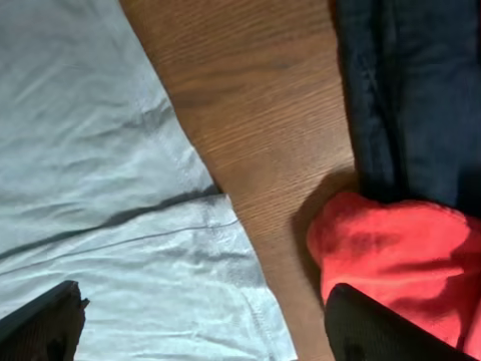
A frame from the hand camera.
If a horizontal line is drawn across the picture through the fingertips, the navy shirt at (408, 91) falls above it.
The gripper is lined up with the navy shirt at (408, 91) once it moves 0.108 meters to the right and 0.042 meters up.
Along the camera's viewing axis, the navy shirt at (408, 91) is 0.172 meters out.
